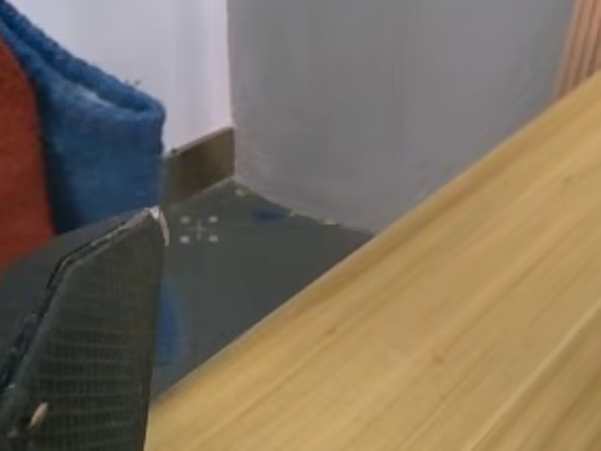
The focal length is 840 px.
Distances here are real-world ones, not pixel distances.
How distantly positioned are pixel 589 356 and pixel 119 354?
0.311m

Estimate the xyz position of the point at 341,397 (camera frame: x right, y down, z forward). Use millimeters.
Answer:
(18, 69, 342)

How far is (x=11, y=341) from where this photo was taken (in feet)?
0.242

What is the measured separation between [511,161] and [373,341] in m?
0.156

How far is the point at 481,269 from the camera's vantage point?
39.8cm

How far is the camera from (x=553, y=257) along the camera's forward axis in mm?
406

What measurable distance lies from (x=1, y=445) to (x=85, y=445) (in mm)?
15

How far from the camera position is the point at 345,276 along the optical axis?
15.35 inches

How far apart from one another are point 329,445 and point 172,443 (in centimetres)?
5.9

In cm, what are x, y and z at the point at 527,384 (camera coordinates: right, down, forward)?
(9.7, 6.7, 35.0)

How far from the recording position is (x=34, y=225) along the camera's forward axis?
0.751ft

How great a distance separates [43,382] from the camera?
0.072 m

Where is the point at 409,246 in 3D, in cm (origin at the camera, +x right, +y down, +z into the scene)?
(5.4, 1.0, 40.7)

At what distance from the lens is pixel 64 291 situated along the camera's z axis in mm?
79

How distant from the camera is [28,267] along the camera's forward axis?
85 millimetres

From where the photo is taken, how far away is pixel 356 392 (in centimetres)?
34.4
